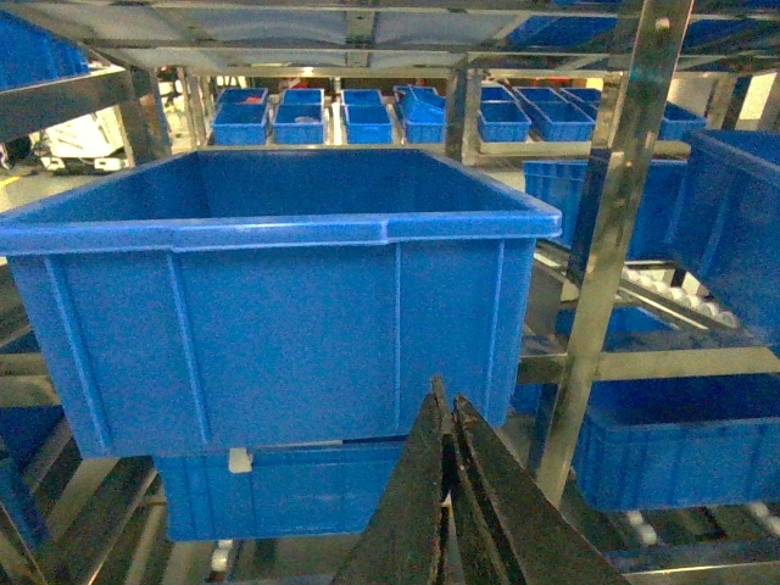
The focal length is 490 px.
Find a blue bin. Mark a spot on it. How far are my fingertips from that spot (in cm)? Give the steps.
Where the fingertips would meet: pixel (447, 413), depth ≈ 10.0 cm
Blue bin: pixel (288, 291), depth ≈ 30.6 cm
Ahead = object depth − fingertip depth = 30.6 − 10.0 = 20.6 cm
Right of the fingertips ≈ -8.1 cm
Down from the fingertips ≈ -2.9 cm
Total distance = √(ahead² + right² + down²) = √(20.6² + (-8.1)² + (-2.9)²) = 22.3 cm
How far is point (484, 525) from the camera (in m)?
0.08
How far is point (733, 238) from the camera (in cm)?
57.4
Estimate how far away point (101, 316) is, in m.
0.30
